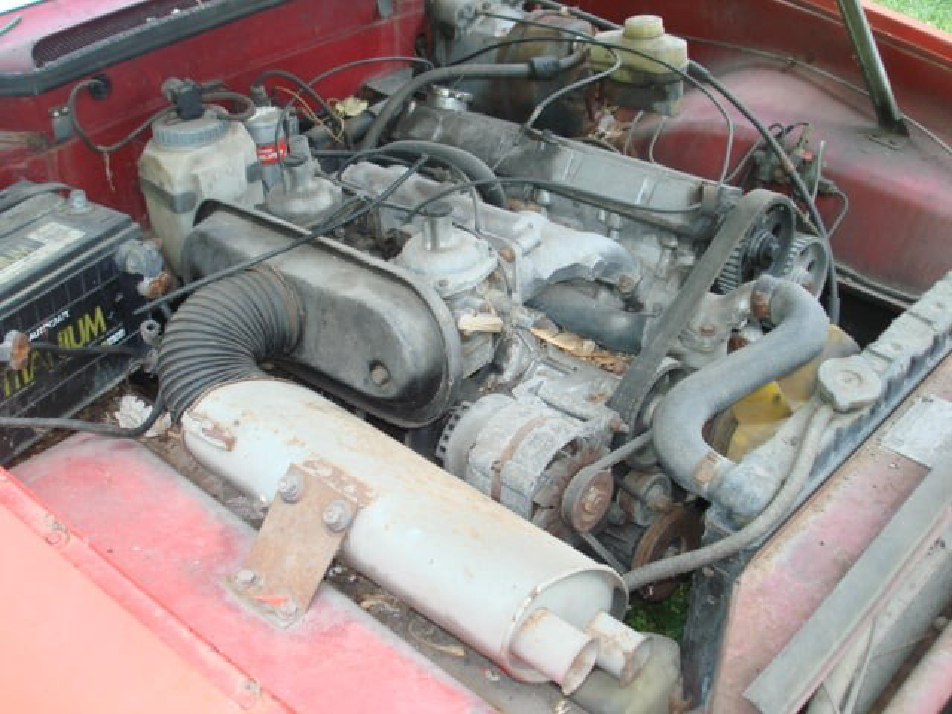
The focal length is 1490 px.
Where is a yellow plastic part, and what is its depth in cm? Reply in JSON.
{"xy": [781, 397], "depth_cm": 135.2}
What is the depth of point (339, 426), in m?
1.179
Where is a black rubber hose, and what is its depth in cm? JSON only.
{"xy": [467, 73], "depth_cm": 163.9}
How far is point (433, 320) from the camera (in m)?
1.254
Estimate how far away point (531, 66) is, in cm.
164.2
